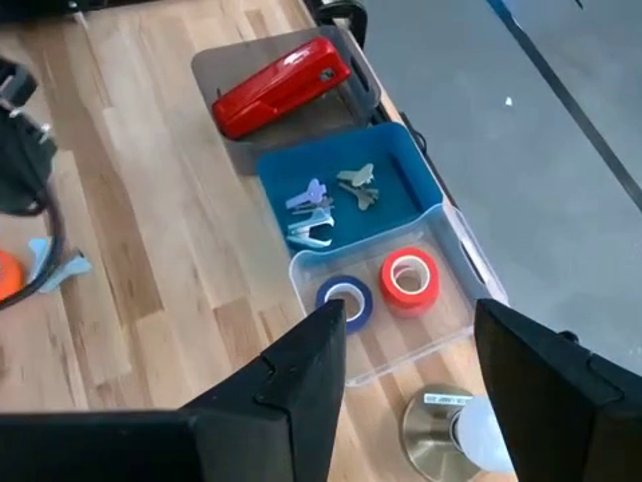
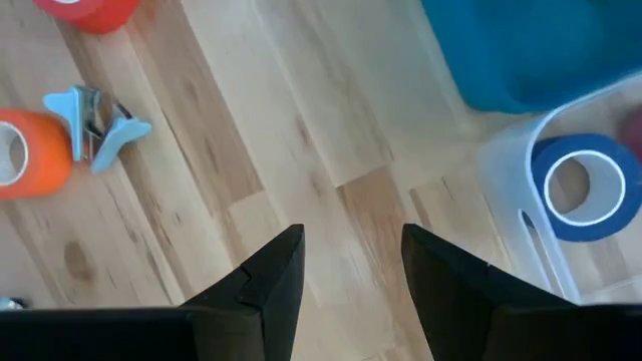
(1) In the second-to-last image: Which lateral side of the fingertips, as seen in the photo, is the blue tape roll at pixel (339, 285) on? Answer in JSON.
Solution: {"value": "left"}
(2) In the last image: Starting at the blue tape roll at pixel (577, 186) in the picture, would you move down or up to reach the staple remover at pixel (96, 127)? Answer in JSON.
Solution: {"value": "up"}
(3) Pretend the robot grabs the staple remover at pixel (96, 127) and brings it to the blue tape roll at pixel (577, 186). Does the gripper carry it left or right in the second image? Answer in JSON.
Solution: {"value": "right"}
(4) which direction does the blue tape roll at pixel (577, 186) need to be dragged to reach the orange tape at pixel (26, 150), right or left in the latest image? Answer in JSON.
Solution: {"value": "left"}
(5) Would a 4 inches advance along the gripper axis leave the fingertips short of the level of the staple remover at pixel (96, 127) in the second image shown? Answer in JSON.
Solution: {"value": true}
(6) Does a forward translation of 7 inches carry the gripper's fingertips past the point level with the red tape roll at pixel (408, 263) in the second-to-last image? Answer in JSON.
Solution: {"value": false}
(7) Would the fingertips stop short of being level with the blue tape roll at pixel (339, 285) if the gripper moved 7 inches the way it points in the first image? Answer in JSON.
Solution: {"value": true}
